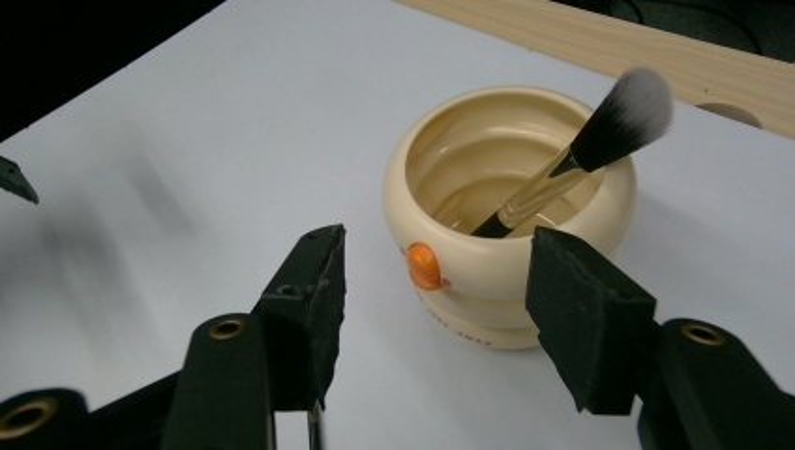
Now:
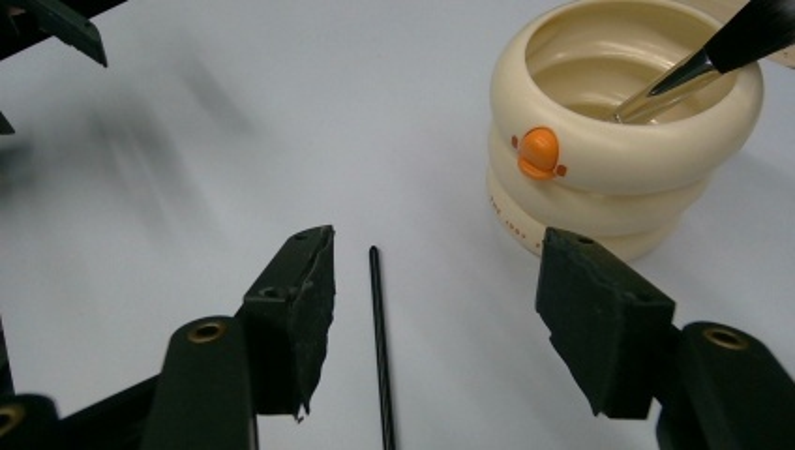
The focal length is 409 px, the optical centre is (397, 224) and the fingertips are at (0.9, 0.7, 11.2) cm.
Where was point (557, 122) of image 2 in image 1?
[432, 238]
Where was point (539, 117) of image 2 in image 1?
[415, 233]
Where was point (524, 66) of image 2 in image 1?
[402, 179]
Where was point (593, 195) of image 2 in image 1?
[481, 300]
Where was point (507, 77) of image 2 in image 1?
[391, 192]
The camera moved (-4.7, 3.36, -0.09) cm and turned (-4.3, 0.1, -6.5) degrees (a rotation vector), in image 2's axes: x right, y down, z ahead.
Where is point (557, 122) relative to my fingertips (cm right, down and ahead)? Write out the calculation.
Match in image 1: (432, 238)
Lens distortion: small
Without the rotation = (432, 238) rotated by (4.3, -0.1, 6.5) degrees = (431, 211)
Parallax in x = 431 - 557 = -126 px
Pixels from centre = 431 - 397 = 34 px
Depth = (focal length * move right - pixels from centre * move ahead) / parallax = (409 * (-4.7) - 34 * (-0.09)) / (-126) = (-1922.3 - (-3.06)) / (-126) = -1919.24 / (-126) = 15.2 cm
Right of the camera = (x - centre x) * depth / focal length = (557 - 397) * 15.2 / 409 = 5.9 cm
Down from the camera = (y - centre y) * depth / focal length = (122 - 224) * 15.2 / 409 = -3.8 cm
From the fingertips = (right, down, depth) - fingertips = (5.9, -3.8, 15.2) - (0.9, 0.7, 11.2) = (5.0, -4.5, 4.0) cm
Would the fingertips close on that exact spot? no
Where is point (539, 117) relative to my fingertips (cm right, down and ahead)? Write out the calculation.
Match in image 1: (415, 233)
Lens distortion: small
Without the rotation = (415, 233) rotated by (4.3, -0.1, 6.5) degrees = (415, 204)
Parallax in x = 415 - 539 = -124 px
Pixels from centre = 415 - 397 = 18 px
Depth = (focal length * move right - pixels from centre * move ahead) / parallax = (409 * (-4.7) - 18 * (-0.09)) / (-124) = (-1922.3 - (-1.62)) / (-124) = -1920.68 / (-124) = 15.5 cm
Right of the camera = (x - centre x) * depth / focal length = (539 - 397) * 15.5 / 409 = 5.4 cm
Down from the camera = (y - centre y) * depth / focal length = (117 - 224) * 15.5 / 409 = -4.1 cm
From the fingertips = (right, down, depth) - fingertips = (5.4, -4.1, 15.5) - (0.9, 0.7, 11.2) = (4.5, -4.8, 4.3) cm
Would the fingertips close on that exact spot? no
